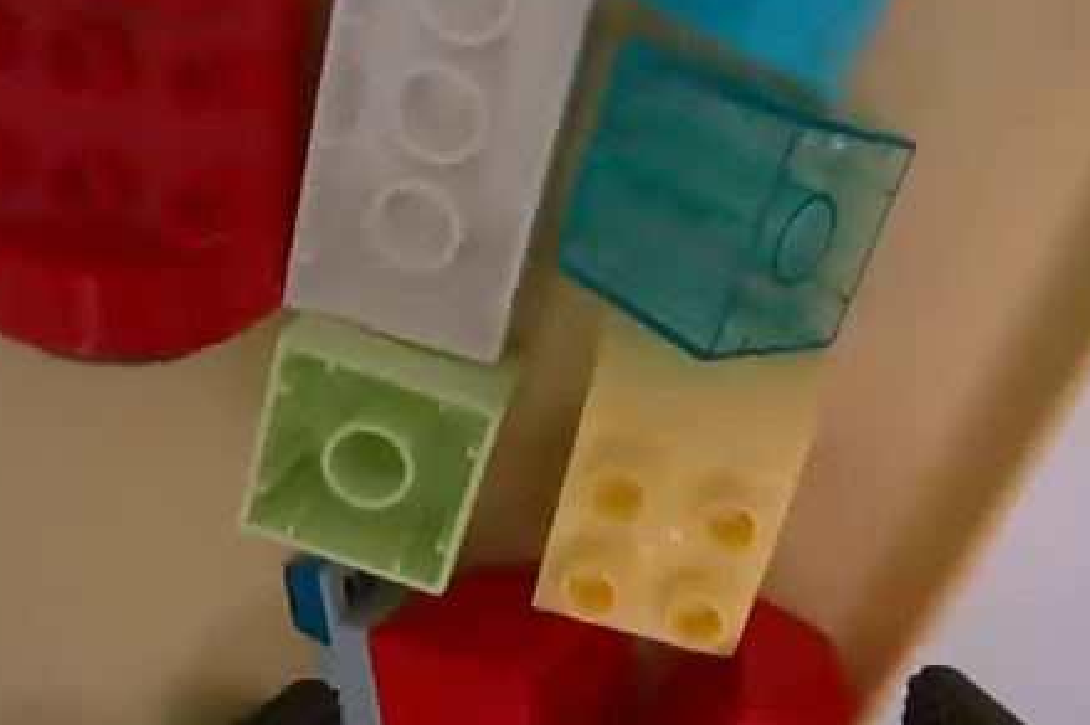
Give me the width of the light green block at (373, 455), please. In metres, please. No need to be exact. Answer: Probably around 0.03 metres.
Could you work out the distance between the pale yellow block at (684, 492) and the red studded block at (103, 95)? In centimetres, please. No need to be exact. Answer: It comes to 9 centimetres.
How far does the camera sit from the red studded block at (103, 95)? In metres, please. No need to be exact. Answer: Somewhere near 0.12 metres.
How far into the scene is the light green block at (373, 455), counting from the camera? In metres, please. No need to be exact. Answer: 0.14 metres.
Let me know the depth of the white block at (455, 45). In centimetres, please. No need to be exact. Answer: I'd say 13 centimetres.
